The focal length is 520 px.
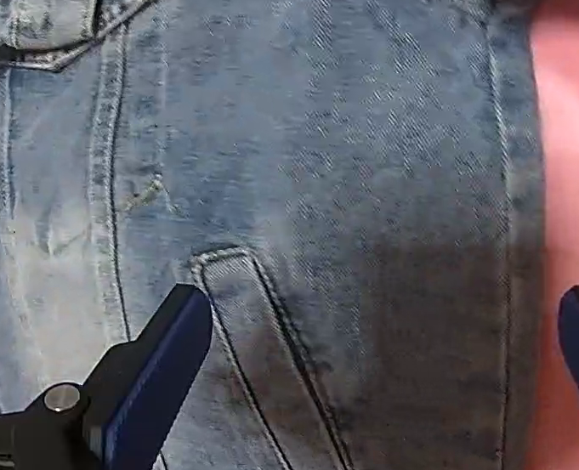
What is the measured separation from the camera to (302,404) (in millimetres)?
195

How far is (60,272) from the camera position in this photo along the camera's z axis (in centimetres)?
22.3

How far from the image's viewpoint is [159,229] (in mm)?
199

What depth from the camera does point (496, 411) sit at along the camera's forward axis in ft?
0.58

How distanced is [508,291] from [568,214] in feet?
0.11

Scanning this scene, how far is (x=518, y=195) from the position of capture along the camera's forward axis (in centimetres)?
16.3

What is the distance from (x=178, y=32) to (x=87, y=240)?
0.09 metres

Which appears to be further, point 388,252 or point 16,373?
point 16,373

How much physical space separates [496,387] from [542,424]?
0.03 meters

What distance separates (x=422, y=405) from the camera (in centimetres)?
18.3

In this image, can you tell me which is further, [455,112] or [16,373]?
[16,373]

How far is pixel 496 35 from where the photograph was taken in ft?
0.51

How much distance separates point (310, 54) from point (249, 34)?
0.080 ft

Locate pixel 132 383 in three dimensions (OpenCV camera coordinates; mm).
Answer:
(-29, 28, 91)

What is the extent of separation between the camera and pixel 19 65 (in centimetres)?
20.5

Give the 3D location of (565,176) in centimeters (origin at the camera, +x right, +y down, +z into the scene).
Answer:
(9.6, -1.8, 16.3)

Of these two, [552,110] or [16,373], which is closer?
[552,110]

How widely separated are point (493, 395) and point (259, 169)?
0.12 meters

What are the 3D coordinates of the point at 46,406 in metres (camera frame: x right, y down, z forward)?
(-0.044, 0.031, 0.082)

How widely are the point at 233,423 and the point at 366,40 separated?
157 millimetres

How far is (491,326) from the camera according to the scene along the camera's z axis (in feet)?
0.56
